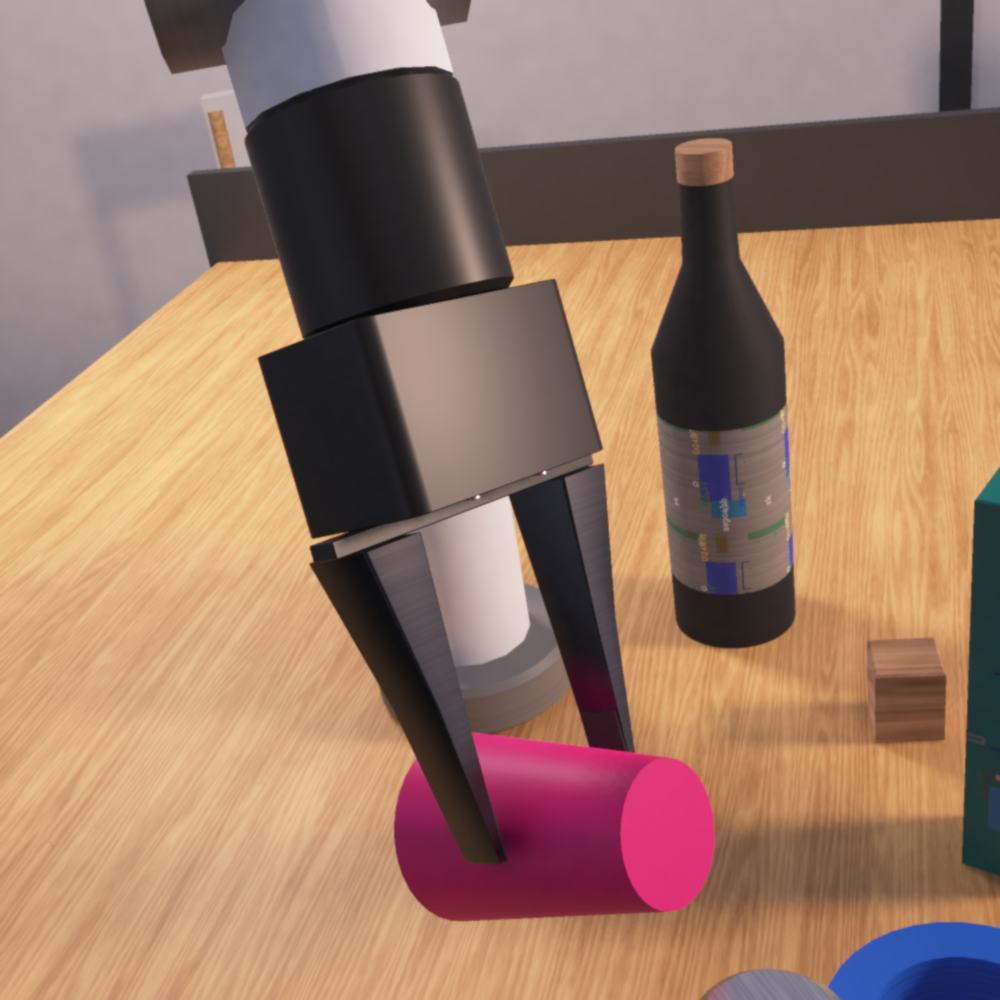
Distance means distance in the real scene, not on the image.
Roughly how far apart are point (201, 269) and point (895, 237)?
6.904 ft

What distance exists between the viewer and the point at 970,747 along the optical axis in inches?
23.63

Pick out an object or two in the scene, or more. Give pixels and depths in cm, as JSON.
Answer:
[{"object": "cup", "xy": [562, 835], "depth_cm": 42.8}]

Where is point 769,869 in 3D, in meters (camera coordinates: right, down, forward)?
(0.133, 0.182, 0.651)

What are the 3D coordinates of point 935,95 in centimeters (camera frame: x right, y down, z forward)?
(111.0, -103.1, 336.2)

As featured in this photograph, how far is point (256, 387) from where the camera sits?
1296 millimetres

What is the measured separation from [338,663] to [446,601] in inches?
5.39

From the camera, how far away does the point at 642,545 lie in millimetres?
935

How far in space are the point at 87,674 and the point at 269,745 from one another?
172 millimetres

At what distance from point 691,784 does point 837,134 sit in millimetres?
1126

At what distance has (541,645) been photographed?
78.5 cm

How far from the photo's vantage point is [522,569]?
0.929m

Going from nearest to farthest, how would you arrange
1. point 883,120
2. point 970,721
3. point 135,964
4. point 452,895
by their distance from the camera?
point 452,895 → point 970,721 → point 135,964 → point 883,120

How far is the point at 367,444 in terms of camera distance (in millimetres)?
406

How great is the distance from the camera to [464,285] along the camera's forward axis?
16.48 inches

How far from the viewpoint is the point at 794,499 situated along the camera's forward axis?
3.151ft

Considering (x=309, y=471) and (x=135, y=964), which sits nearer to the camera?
(x=309, y=471)
